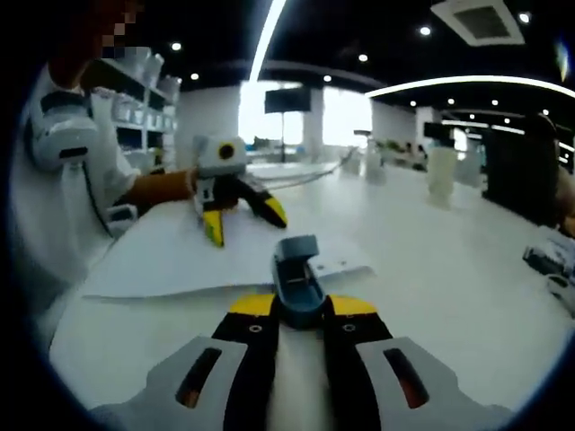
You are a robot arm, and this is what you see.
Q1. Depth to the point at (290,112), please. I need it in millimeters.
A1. 2132 millimeters.

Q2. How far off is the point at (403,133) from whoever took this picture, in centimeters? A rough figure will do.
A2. 525 centimeters.

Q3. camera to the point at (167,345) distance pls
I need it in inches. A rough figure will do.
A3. 3 inches.

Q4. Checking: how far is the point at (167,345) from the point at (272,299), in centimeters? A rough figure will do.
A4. 8 centimeters.

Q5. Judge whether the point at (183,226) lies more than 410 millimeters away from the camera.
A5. Nope.

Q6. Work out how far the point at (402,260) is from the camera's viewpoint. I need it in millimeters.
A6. 173 millimeters.

